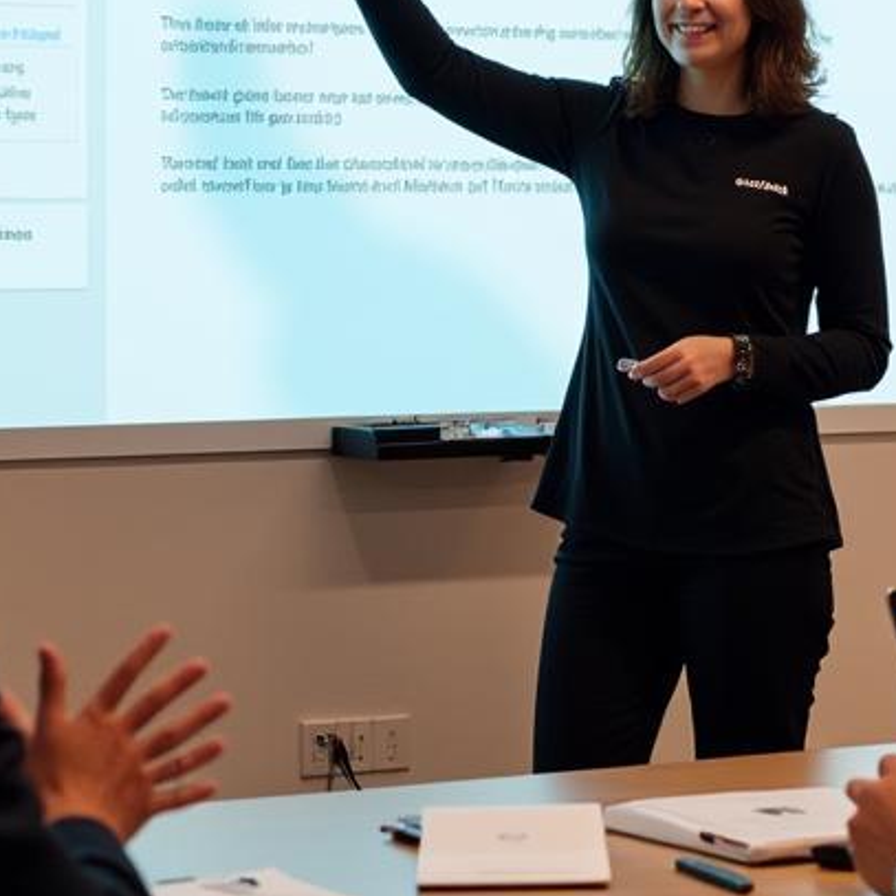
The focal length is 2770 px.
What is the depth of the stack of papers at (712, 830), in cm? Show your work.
Endpoints: (606, 827), (850, 814)
Physical span ≈ 22.3 cm
Span in the image = √((850 - 606)² + (827 - 814)²) = 244 px
Depth = focal length · physical span / span in the image = 2770 · 22.3 / 244 = 253.2 cm
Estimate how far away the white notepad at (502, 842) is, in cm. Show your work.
Endpoints: (416, 851), (608, 847)
Physical span ≈ 16.8 cm
Span in the image = √((608 - 416)² + (851 - 847)²) = 192 px
Depth = focal length · physical span / span in the image = 2770 · 16.8 / 192 = 242.4 cm
